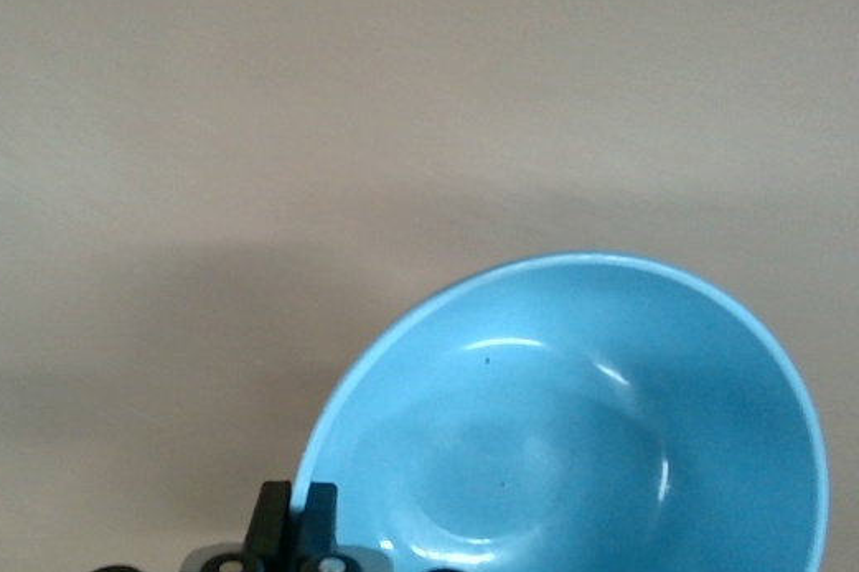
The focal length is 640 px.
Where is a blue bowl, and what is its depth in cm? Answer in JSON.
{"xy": [582, 432], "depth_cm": 19.1}
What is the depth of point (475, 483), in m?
0.192
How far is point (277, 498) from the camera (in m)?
0.150
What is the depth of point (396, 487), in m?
0.189
